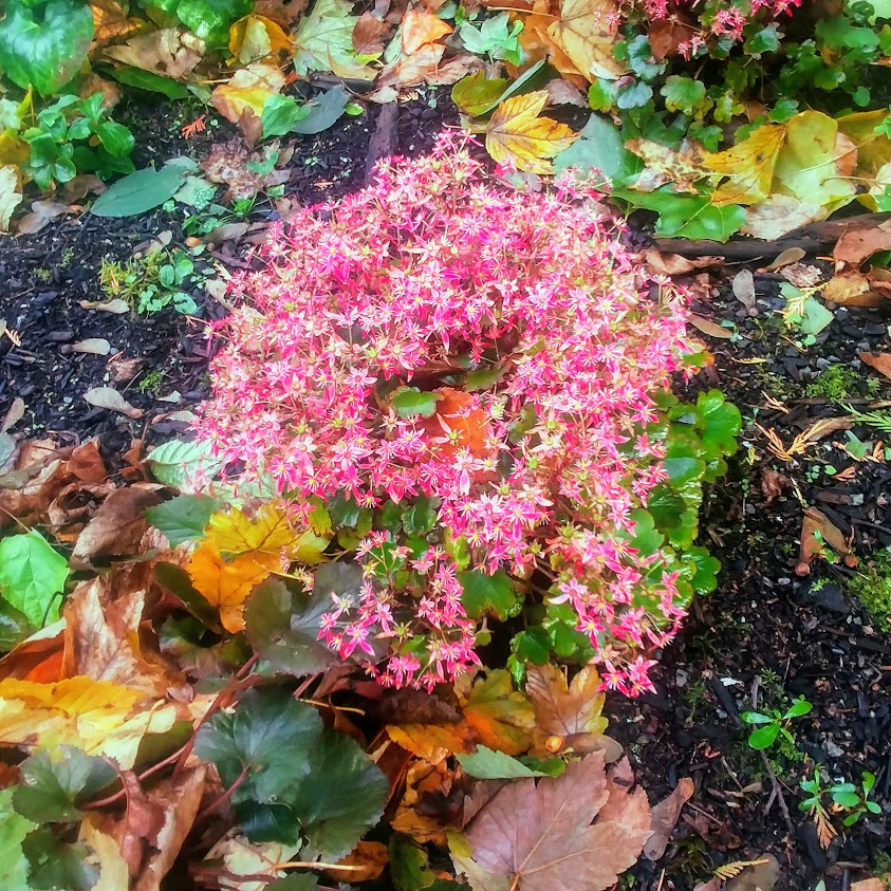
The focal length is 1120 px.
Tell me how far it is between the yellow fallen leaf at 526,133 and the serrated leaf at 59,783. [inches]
Estimated: 28.4 in.
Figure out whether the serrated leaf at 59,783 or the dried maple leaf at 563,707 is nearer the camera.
The serrated leaf is nearer the lens.
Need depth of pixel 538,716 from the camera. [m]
It's about 0.781 m away.
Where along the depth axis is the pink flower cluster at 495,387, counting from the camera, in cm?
I'd estimate 75.4 cm.
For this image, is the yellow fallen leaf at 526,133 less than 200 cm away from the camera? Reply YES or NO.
YES
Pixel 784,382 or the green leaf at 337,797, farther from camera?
Pixel 784,382 is farther.
